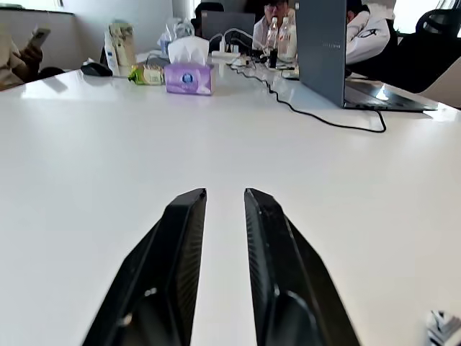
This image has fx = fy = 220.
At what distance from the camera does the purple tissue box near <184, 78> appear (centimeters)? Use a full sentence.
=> The camera sees the purple tissue box near <184, 78> at a depth of 53.4 centimeters.
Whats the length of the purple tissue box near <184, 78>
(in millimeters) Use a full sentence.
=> In real life, the purple tissue box near <184, 78> is about 120 millimeters long.
